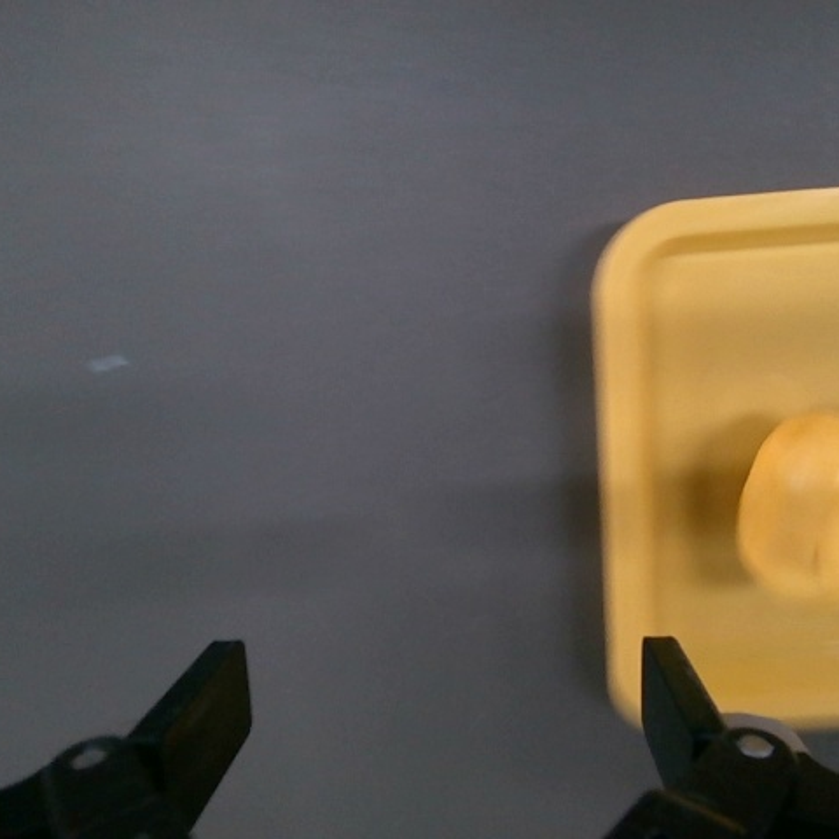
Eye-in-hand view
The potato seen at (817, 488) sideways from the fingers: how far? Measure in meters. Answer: About 0.15 meters to the right, I think.
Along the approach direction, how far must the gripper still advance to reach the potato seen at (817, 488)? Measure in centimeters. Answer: Around 13 centimeters forward.
